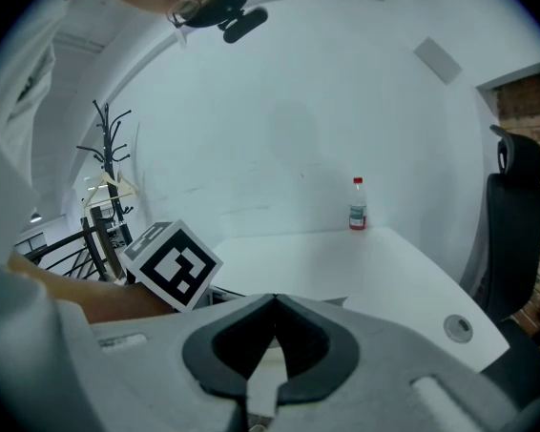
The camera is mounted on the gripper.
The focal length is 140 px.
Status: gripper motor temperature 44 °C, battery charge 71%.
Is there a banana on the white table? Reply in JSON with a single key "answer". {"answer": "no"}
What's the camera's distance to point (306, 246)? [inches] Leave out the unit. 20.3
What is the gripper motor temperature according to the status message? 44 °C
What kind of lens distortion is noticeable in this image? Fisheye, with dark corners
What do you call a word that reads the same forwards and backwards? It is called a palindrome.
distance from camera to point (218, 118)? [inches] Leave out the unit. 23.8
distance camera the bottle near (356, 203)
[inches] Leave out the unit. 18.3
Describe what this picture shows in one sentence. A wide-angle view over a dark gripper shows a white table with a red-capped bottle against a pale wall, with a black-and-white marker cube, a coat rack and a black chair around it.
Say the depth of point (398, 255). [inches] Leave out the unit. 13.3
